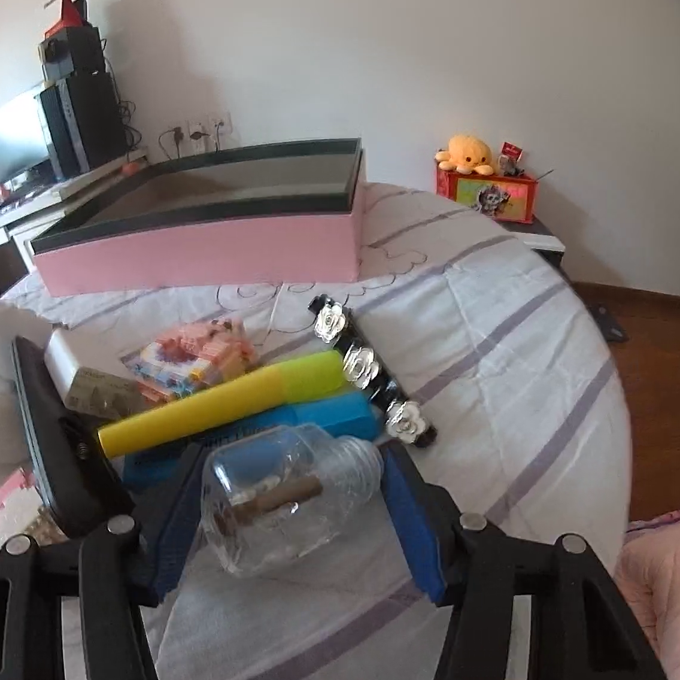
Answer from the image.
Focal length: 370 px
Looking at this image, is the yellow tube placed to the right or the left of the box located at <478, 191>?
Left
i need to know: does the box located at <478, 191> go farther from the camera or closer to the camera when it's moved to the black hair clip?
Closer
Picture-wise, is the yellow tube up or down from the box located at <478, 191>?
Down
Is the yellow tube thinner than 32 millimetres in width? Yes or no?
Yes
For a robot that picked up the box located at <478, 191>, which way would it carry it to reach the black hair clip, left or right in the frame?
Left
